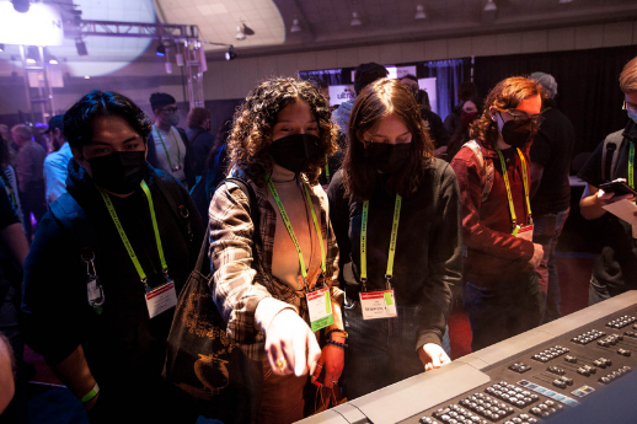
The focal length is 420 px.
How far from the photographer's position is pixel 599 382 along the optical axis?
40.8 inches

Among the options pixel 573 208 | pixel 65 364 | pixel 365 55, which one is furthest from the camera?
pixel 365 55

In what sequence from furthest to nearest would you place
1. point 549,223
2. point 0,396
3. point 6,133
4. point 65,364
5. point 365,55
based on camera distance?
point 365,55 → point 6,133 → point 549,223 → point 65,364 → point 0,396

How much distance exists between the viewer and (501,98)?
208 centimetres

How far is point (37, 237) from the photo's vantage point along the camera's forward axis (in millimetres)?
1360

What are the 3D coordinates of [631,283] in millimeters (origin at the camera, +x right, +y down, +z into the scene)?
(1414, 322, 1853)

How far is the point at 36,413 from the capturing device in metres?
2.80

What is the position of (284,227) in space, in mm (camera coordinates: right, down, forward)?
(-110, 52, 1363)

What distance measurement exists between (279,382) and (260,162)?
696mm

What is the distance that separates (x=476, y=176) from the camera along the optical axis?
6.35 ft

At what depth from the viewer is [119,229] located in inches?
56.7

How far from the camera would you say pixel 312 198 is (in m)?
1.50

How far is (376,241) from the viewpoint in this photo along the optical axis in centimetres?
158

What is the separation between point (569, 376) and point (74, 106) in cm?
174

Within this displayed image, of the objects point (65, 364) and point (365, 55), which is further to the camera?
point (365, 55)

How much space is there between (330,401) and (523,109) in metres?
1.62

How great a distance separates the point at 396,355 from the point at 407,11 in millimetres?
8754

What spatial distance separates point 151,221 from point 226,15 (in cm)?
989

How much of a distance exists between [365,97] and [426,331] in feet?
2.85

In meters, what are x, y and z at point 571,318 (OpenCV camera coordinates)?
(0.90, 0.38, 1.47)

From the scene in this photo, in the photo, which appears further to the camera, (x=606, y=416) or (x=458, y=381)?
(x=458, y=381)

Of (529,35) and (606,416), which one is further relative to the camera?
(529,35)

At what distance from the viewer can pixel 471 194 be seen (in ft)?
6.33
